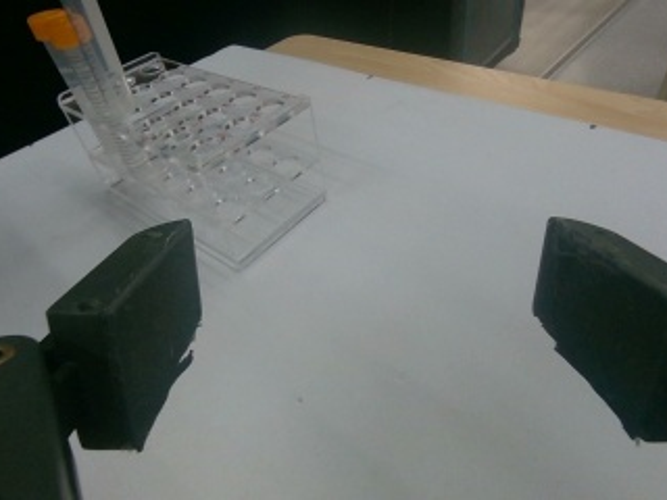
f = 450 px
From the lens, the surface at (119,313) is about seven centimetres away.
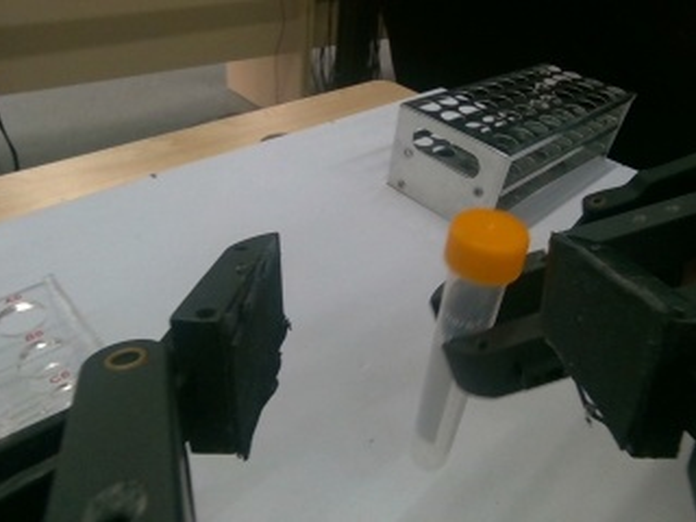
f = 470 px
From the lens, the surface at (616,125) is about forty-seven centimetres away.
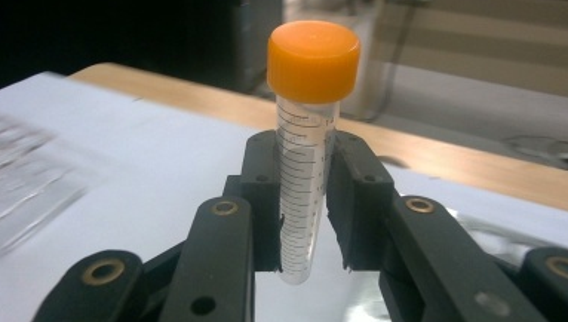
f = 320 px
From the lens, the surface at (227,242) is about six centimetres away.
